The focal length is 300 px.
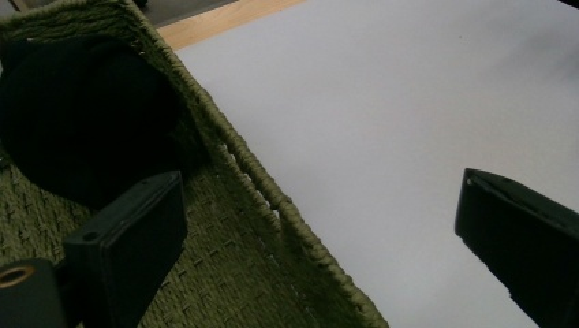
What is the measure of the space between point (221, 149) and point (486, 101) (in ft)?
1.052

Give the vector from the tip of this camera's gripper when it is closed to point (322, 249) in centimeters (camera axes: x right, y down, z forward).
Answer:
(0.4, 2.8, 1.0)

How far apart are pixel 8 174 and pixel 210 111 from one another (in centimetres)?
23.9

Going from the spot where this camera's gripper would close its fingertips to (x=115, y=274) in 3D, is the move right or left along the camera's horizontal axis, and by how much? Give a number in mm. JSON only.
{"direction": "left", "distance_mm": 45}

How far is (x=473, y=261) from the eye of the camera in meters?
0.240

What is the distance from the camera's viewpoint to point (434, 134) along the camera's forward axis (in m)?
0.317

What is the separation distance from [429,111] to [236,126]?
217 millimetres

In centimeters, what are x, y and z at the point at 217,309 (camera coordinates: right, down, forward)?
(-5.2, 10.4, 21.2)

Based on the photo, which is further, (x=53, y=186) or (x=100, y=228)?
(x=53, y=186)

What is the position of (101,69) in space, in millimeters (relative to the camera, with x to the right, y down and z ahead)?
(-121, -61, 189)

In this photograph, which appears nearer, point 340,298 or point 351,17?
point 340,298

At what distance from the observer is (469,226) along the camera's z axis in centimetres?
8.5

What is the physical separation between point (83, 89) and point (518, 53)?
504 mm

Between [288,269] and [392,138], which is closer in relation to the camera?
[288,269]

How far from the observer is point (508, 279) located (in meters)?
0.075

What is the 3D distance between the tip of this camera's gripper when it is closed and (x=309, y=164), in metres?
0.177

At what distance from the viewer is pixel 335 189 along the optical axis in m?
0.275

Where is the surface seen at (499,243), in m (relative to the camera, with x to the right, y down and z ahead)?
(0.054, 0.021, 0.076)

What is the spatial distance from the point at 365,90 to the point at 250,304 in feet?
0.860

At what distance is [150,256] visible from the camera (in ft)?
0.235

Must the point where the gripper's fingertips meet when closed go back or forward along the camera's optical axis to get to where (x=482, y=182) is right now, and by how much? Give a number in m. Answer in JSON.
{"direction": "back", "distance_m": 0.034}

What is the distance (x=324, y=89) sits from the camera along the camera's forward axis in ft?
1.154

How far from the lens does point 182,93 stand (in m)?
0.211

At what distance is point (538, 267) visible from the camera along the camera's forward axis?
67mm

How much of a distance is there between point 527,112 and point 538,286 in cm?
36.0

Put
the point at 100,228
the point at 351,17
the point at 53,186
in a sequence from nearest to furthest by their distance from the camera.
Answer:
the point at 100,228, the point at 53,186, the point at 351,17

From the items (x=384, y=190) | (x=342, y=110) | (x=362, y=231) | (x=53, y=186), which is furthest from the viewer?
(x=342, y=110)
